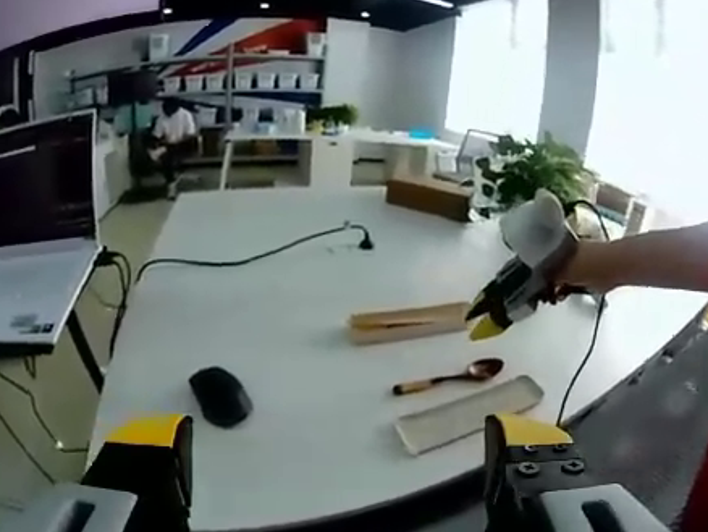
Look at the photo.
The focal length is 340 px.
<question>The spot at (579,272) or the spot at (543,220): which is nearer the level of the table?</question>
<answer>The spot at (579,272) is lower.</answer>
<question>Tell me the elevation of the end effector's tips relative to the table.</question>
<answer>The tips are 10.2 inches up.</answer>
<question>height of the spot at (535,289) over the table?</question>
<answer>Its height is 7.3 inches.</answer>
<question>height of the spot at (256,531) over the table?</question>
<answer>Its height is 0.0 inches.</answer>
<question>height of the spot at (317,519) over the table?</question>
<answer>It's 0.0 inches up.</answer>
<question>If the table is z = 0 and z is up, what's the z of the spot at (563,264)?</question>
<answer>Its height is 8.8 inches.</answer>
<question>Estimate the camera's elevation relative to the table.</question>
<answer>The camera is at 14.2 inches.</answer>
